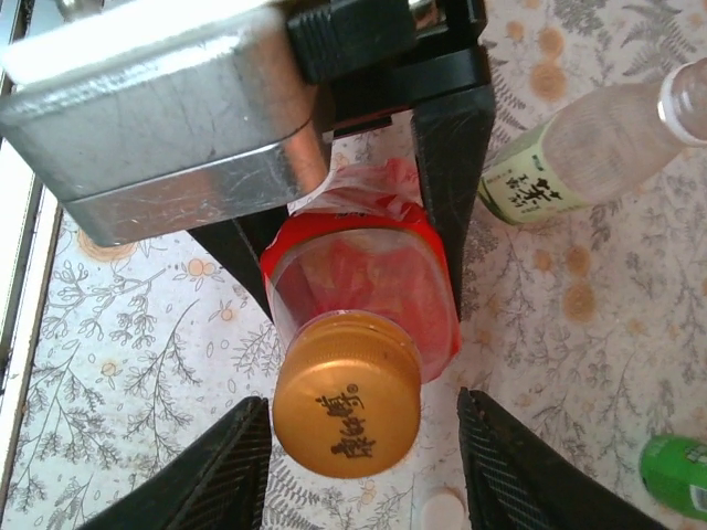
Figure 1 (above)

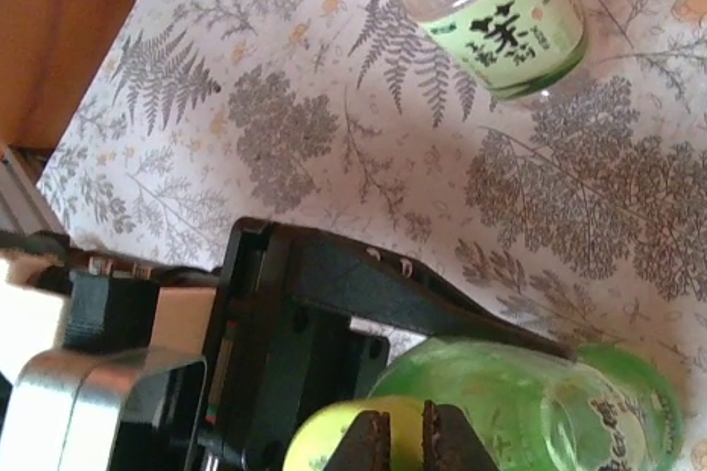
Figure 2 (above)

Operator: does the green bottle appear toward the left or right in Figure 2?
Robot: right
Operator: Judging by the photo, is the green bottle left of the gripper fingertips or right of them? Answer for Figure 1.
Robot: right
